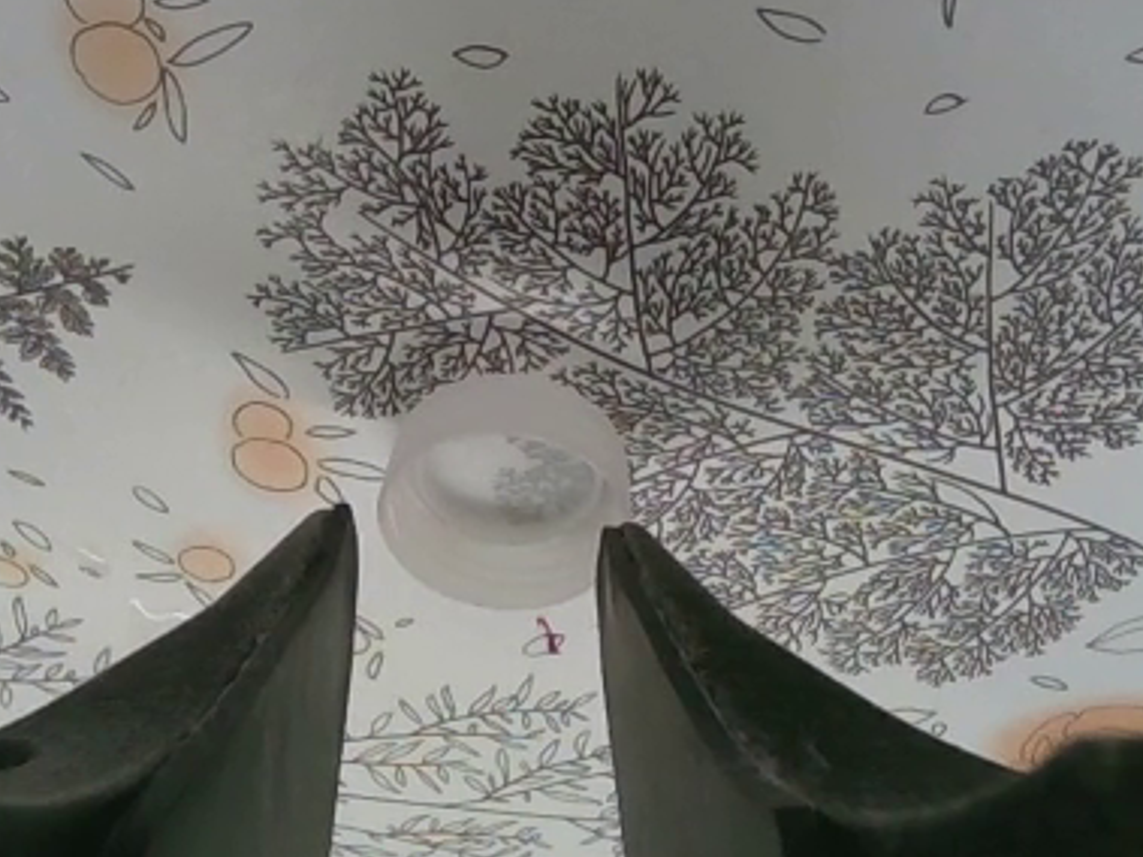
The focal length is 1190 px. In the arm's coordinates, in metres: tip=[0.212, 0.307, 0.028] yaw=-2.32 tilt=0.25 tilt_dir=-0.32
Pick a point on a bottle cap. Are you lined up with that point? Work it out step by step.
Bottle cap: at (502, 490)
Going straight down, the gripper lands at: (488, 461)
Error right in the image ≈ 0.002 m
Error up in the image ≈ -0.005 m
Image right, in the arm's axes = (cos(yaw), sin(yaw)) = (cos(-2.32), sin(-2.32)) = (-0.681, -0.732)
Image up, in the arm's axes = (-sin(yaw), cos(yaw)) = (0.732, -0.681)
Move = error right · image right + error up · image up = 0.002 · (-0.681, -0.732) + (-0.005) · (0.732, -0.681) = (-0.005, 0.002) m
Target = tip + move = (0.212, 0.307) + (-0.005, 0.002) = (0.207, 0.309) m
Length of the move = √((-0.005)² + 0.002²) = 0.005 m
Lined up (within 0.02 m)? 0.005 < 0.02, so yes
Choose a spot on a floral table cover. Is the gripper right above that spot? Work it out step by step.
Floral table cover: at (966, 31)
Going straight down, the gripper lands at: (488, 461)
Error right in the image ≈ 0.050 m
Error up in the image ≈ 0.060 m
Image right, in the arm's axes = (cos(yaw), sin(yaw)) = (cos(-2.32), sin(-2.32)) = (-0.681, -0.732)
Image up, in the arm's axes = (-sin(yaw), cos(yaw)) = (0.732, -0.681)
Move = error right · image right + error up · image up = 0.050 · (-0.681, -0.732) + 0.060 · (0.732, -0.681) = (0.010, -0.077) m
Target = tip + move = (0.212, 0.307) + (0.010, -0.077) = (0.222, 0.230) m
Length of the move = √(0.010² + (-0.077)²) = 0.078 m
Lined up (within 0.02 m)? 0.078 ≥ 0.02, so no
